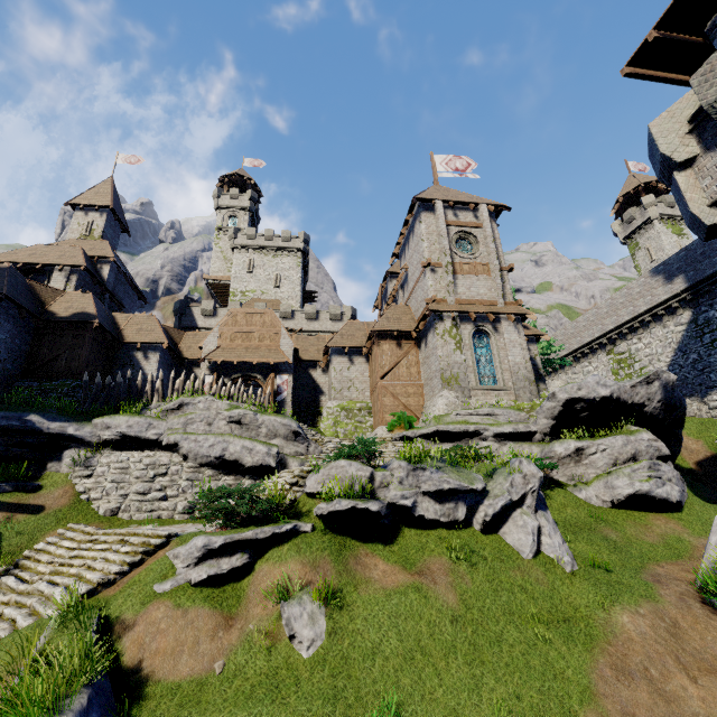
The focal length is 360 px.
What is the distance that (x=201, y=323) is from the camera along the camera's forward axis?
41812 mm

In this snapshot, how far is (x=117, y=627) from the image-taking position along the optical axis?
7.59 meters

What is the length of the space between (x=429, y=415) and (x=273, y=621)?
46.4 feet

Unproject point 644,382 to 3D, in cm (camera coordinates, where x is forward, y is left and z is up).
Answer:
(1625, -1297, -109)

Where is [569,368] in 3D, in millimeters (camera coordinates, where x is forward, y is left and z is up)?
(33469, -19715, -889)

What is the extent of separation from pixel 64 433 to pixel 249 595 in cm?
1139

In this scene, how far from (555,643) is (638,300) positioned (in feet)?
86.9

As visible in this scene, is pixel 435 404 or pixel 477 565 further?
pixel 435 404

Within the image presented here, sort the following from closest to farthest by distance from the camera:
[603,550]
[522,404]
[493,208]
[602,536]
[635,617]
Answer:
[635,617] → [603,550] → [602,536] → [522,404] → [493,208]

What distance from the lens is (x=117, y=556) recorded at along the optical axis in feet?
32.0

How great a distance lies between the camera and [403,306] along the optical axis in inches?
1088

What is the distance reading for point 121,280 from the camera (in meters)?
32.6

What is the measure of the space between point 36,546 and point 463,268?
976 inches

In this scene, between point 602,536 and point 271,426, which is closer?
point 602,536

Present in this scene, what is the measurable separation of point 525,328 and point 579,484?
1463cm

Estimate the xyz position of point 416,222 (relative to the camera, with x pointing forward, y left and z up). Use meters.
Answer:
(26.50, -4.26, 10.06)

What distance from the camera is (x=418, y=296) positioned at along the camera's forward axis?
25672 mm

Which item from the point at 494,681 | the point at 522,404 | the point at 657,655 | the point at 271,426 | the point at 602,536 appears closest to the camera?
the point at 494,681

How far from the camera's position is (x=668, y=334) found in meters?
24.4

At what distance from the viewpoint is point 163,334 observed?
84.5ft

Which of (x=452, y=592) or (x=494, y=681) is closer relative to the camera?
(x=494, y=681)

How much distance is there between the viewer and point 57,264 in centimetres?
2602

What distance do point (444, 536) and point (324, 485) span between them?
3.90 meters
